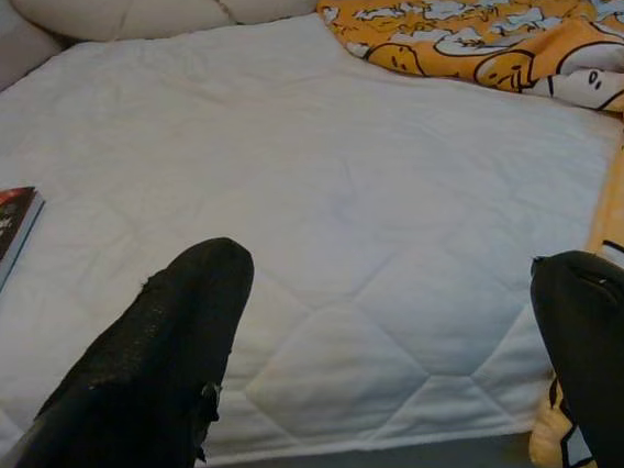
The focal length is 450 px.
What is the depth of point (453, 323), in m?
0.381
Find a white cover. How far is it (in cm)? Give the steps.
Position in the image: (363, 243)
Edge pixels: (29, 240), (585, 240)
Size in the image = 585 - 29 = 556 px
Actual size ~ 56.7 cm
Distance = focal length * actual size / size in the image = 450 * 56.7 / 556 = 45.9 cm
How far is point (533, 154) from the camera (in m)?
0.543
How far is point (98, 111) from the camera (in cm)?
77.9
